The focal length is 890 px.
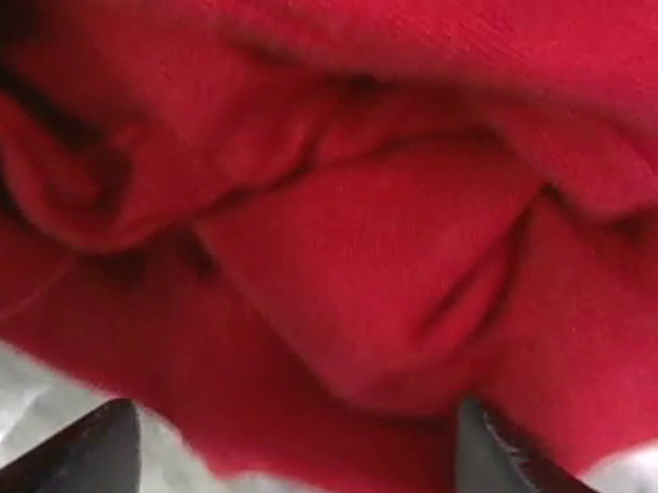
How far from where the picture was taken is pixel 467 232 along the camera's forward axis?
11.4 cm

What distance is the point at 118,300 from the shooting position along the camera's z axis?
15.3cm

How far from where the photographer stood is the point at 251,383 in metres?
0.144

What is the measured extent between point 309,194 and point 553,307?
3.6 cm

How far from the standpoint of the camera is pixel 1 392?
19.5cm

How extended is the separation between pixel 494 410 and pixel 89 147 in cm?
6.9

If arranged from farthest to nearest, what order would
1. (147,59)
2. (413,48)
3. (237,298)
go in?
(237,298), (147,59), (413,48)

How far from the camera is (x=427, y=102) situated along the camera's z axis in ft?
0.376

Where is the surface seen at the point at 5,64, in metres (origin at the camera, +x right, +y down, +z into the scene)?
(-0.044, -0.025, 0.122)

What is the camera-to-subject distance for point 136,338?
0.153 meters

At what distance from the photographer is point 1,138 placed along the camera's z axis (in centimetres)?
11.3

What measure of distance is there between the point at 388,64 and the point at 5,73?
0.068 meters

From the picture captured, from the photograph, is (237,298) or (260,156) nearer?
(260,156)

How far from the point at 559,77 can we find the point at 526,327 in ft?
0.158

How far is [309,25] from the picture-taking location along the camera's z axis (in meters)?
0.072

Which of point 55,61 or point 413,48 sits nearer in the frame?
point 413,48

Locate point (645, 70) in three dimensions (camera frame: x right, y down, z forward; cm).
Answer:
(2.8, -1.6, 8.0)

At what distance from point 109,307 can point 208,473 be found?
4.8cm

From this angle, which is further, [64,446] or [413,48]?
[64,446]

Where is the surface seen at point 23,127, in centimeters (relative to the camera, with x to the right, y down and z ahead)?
(-3.9, -1.5, 11.5)

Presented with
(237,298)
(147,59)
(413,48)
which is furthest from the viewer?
(237,298)

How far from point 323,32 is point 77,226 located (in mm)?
61

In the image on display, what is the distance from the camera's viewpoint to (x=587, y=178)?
0.306 ft
